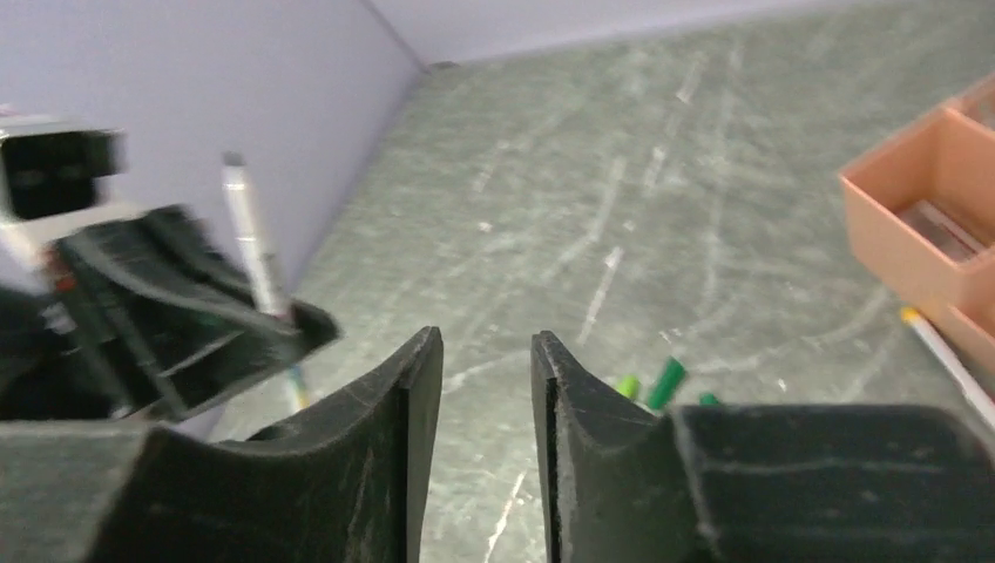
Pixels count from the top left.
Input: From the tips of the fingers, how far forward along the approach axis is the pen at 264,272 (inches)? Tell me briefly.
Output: Still 2.3 in.
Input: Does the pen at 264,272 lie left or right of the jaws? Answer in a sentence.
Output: For the pen at 264,272, it's left.
